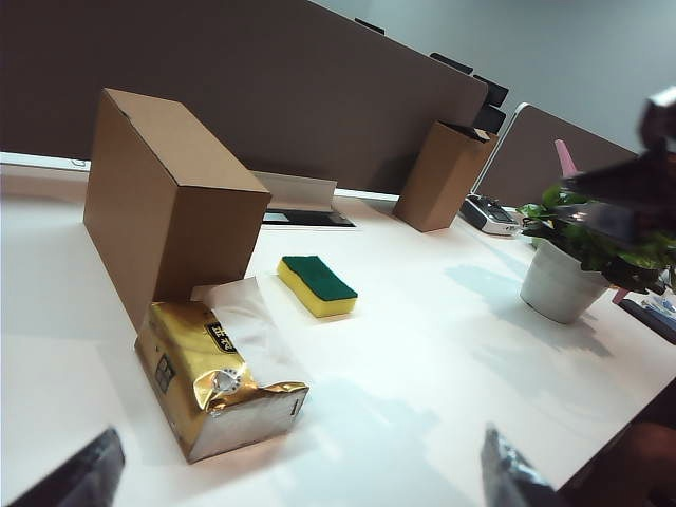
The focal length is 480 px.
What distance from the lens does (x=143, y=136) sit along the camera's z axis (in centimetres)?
45.4

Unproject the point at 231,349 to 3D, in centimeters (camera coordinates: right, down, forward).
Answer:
(-9.9, 8.1, 41.1)

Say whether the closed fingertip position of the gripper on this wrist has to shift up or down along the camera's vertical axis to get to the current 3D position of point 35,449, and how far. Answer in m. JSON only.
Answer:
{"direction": "down", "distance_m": 0.100}

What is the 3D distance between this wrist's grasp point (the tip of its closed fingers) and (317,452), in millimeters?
371

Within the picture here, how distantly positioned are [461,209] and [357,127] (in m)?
0.513

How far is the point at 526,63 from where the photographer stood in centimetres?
429.1

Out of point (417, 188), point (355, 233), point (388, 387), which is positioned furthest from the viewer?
point (417, 188)

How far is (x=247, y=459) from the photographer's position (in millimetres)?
401

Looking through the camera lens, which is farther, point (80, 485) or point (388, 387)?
point (388, 387)

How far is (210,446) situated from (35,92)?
1.708 feet

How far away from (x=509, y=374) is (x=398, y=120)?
606mm

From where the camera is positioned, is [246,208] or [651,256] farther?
[651,256]

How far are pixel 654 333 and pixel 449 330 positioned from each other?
2.316 feet

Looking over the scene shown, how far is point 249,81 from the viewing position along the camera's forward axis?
31.07 inches

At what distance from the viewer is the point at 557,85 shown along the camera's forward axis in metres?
4.127

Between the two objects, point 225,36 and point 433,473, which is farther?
point 225,36

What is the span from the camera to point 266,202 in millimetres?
456

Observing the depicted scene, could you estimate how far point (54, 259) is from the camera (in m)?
0.526

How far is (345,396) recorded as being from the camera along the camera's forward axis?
0.518 m

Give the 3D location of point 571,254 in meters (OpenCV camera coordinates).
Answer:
(0.412, -0.002, 0.882)

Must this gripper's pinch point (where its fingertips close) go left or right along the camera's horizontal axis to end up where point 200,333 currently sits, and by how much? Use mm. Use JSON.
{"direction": "left", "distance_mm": 118}

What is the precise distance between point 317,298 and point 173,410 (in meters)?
0.263

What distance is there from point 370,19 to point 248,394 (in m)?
5.511

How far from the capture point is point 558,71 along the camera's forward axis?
4111mm

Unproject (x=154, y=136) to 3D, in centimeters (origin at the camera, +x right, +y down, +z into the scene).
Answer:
(-18.5, -11.4, 46.4)

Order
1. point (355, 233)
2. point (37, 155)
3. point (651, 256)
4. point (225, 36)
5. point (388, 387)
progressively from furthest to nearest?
point (355, 233), point (651, 256), point (225, 36), point (37, 155), point (388, 387)

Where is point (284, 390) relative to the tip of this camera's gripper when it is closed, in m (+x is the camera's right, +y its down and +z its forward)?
(-0.044, 0.077, 0.312)
